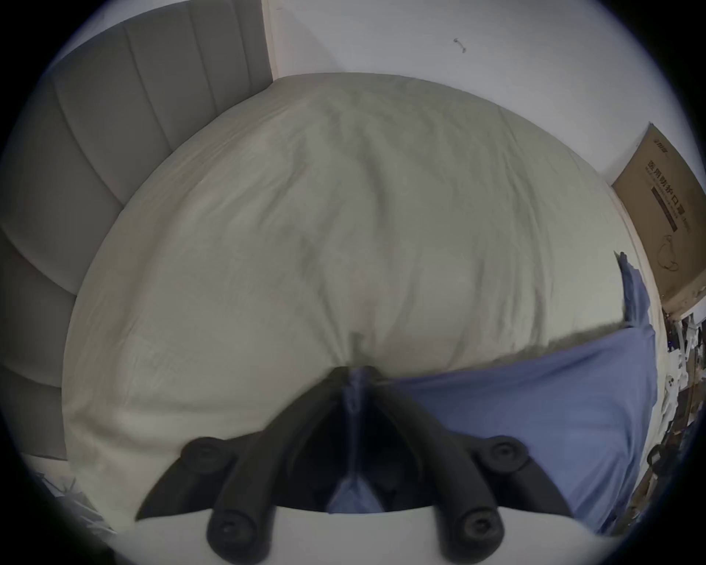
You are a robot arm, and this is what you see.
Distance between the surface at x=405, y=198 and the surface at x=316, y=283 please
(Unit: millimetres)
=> 101 mm.
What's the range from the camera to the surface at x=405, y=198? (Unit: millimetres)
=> 160 mm.
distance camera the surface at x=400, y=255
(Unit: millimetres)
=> 137 mm.
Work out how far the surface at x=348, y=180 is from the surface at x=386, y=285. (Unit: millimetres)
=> 103 mm.
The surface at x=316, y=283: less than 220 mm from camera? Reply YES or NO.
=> YES.
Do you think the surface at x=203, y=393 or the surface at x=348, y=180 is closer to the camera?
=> The surface at x=203, y=393.
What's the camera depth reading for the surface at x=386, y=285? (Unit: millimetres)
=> 128 mm.
